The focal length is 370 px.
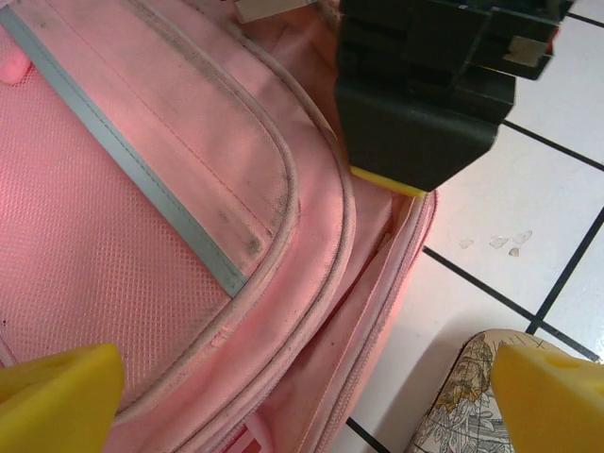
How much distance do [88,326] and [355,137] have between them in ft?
0.421

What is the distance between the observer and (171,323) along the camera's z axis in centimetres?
14.0

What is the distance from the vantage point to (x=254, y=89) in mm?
177

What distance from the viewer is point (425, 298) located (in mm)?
204

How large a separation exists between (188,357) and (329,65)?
0.478 feet

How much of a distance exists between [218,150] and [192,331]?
7.7cm

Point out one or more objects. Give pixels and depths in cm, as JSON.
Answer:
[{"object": "grey reflective strip", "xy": [141, 165], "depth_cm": 16.6}]

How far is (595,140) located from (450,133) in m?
0.153

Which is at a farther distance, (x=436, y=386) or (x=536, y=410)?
(x=436, y=386)

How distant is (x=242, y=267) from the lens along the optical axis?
143mm

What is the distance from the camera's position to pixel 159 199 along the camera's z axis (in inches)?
6.24

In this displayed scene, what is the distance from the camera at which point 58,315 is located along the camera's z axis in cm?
15.0

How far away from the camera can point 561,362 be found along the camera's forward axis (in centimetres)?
8.0

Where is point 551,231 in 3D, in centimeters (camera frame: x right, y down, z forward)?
(14.0, 0.2, 20.6)

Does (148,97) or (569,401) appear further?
(148,97)

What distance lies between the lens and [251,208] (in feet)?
0.498

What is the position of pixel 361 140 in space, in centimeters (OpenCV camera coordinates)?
(2.4, -3.5, 14.6)

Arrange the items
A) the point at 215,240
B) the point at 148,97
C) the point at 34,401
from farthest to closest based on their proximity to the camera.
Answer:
1. the point at 148,97
2. the point at 215,240
3. the point at 34,401
